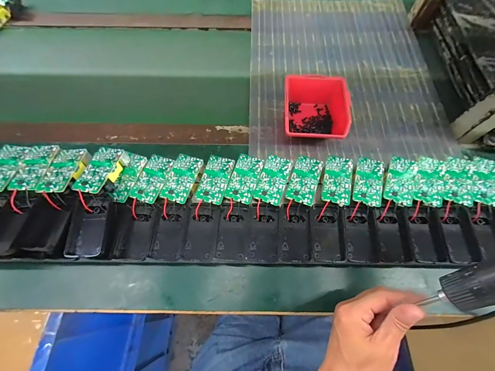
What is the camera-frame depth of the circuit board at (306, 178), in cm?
36.8
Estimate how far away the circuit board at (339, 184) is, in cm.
36.9
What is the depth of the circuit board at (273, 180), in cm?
36.8
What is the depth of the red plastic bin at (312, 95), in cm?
47.5
